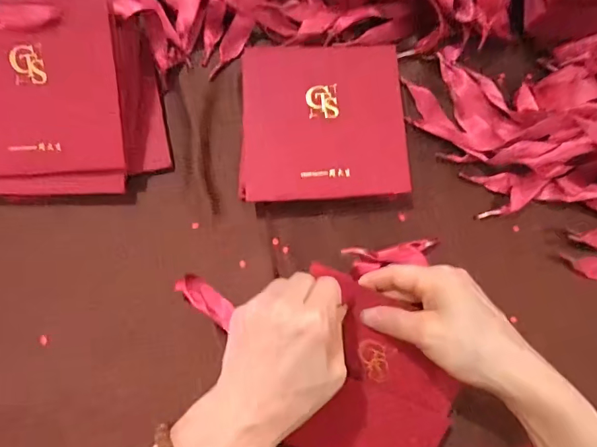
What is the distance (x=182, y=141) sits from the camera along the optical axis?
16.26 inches

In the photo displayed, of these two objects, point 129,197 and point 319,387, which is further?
point 129,197

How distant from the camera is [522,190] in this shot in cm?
39.1

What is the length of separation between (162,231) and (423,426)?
0.880 feet

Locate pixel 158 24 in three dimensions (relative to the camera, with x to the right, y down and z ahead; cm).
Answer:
(-12.4, -17.8, 40.2)

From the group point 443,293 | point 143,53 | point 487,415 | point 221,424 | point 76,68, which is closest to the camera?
point 221,424

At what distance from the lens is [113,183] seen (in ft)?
1.254

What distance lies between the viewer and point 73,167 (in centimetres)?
38.2

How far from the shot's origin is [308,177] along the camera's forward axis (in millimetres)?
377

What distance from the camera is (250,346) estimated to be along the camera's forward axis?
0.267m

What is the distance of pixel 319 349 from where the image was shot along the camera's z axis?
10.34 inches

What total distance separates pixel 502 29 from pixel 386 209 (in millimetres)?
211

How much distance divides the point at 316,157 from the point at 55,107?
0.716 feet

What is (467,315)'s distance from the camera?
27.8 cm

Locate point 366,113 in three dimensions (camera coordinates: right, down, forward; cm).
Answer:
(6.0, -9.7, 39.0)

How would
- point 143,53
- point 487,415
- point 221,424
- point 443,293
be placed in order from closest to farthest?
point 221,424
point 443,293
point 487,415
point 143,53

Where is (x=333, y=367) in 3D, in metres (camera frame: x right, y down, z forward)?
(0.022, 0.088, 0.271)

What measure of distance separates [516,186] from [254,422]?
29.9cm

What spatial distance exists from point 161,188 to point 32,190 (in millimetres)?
104

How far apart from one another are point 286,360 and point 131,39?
307mm

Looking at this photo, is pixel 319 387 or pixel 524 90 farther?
pixel 524 90

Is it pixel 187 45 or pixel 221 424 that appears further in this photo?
pixel 187 45

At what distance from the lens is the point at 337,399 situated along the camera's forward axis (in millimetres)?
340
